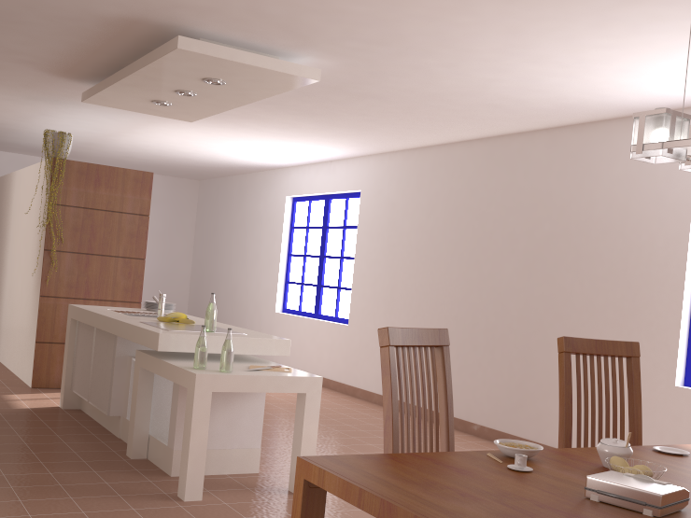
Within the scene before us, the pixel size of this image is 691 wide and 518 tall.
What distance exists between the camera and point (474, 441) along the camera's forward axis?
21.7ft

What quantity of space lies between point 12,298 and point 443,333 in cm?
663

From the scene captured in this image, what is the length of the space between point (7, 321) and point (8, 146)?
10.7 feet

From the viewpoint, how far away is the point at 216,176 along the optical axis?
39.4 feet

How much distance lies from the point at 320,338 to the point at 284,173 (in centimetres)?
231

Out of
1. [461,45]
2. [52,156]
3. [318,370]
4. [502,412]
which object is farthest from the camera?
[318,370]

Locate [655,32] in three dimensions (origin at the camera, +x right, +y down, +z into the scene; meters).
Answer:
(1.47, -1.08, 4.01)

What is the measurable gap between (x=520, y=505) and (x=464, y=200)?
563 centimetres

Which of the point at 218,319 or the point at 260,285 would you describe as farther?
the point at 218,319

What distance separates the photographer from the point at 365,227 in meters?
8.59

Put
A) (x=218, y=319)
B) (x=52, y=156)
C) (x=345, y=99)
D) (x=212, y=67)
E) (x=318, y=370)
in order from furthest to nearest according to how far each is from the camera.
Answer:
(x=218, y=319) > (x=318, y=370) > (x=52, y=156) > (x=345, y=99) > (x=212, y=67)

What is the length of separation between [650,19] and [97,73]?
382cm

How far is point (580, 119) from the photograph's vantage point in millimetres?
6036

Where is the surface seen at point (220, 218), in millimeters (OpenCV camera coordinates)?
(-1797, -577, 11913)

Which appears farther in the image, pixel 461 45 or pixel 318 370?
pixel 318 370

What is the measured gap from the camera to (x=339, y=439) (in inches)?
241

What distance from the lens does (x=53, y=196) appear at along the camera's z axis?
23.3ft

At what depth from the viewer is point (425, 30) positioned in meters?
4.29

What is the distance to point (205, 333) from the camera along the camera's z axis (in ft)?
15.7

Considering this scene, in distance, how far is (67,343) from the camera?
20.6ft

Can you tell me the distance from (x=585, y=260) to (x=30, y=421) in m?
4.09

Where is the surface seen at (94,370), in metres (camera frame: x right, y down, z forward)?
(-1.75, 0.78, 5.73)

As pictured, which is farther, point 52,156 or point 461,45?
point 52,156
